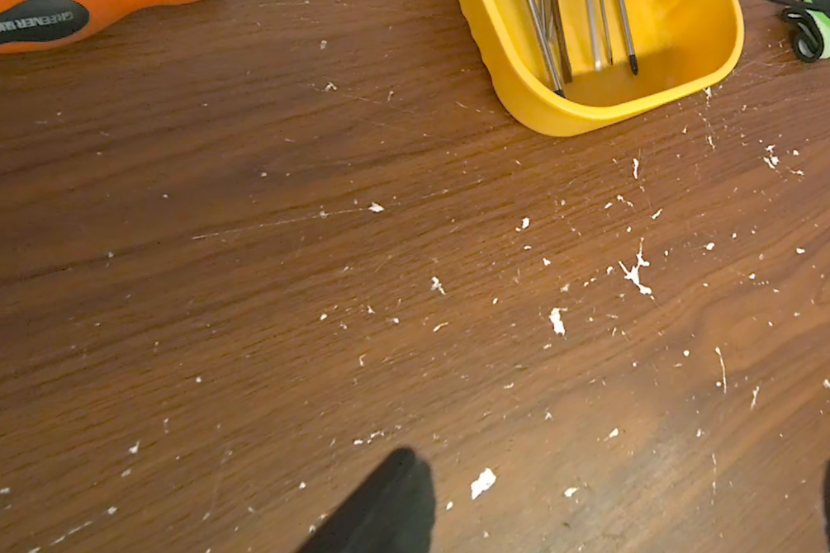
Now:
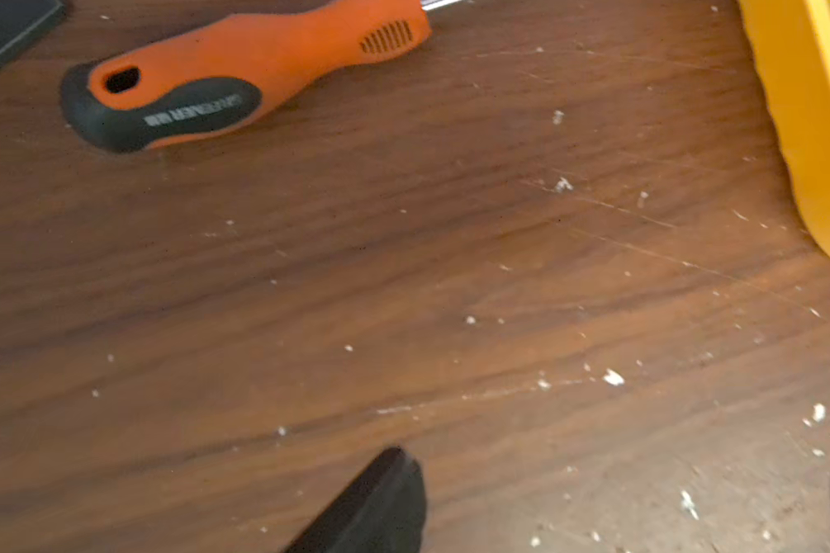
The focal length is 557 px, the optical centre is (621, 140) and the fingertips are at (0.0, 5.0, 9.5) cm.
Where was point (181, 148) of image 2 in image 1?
[15, 61]
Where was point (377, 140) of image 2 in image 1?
[181, 58]
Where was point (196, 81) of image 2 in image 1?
out of view
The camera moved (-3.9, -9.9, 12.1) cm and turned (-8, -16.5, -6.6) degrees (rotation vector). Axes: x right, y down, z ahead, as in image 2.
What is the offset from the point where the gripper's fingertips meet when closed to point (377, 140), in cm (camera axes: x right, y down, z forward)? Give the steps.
Same point in image 1: (181, 58)
Lens distortion: small
Without the rotation = (181, 58) rotated by (8, 16.5, 6.6) degrees = (403, -40)
Disparity in y = -40 − 140 = -180 px
Pixels from centre = -40 − 140 = -180 px
Depth = (focal length × move down − pixels from centre × move ahead) / disparity = (557 × (-9.9) − (-180) × 12.1) / (-180) = (-5514.3 − (-2178)) / (-180) = -3336.3 / (-180) = 18.5 cm
Right of the camera = (x − centre x) × depth / focal length = (377 − 621) × 18.5 / 557 = -8.1 cm
Down from the camera = (y − centre y) × depth / focal length = (140 − 140) × 18.5 / 557 = 0.0 cm
Offset = (right, down, depth) − fingertips = (-8.1, 0.0, 18.5) − (0.0, 5.0, 9.5) = (-8.1, -5.0, 9.0) cm
Between the fingers? no
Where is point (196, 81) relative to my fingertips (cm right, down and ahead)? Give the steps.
Same point in image 1: out of view, so can't triangulate
Depth ≈ 15.8 cm
Right of the camera = (x − centre x) × depth / focal length = (196 − 621) × 15.8 / 557 = -12.1 cm
Down from the camera = (y − centre y) × depth / focal length = (81 − 140) × 15.8 / 557 = -1.7 cm
Offset = (right, down, depth) − fingertips = (-12.1, -1.7, 15.8) − (0.0, 5.0, 9.5) = (-12.1, -6.7, 6.3) cm
Between the fingers? no
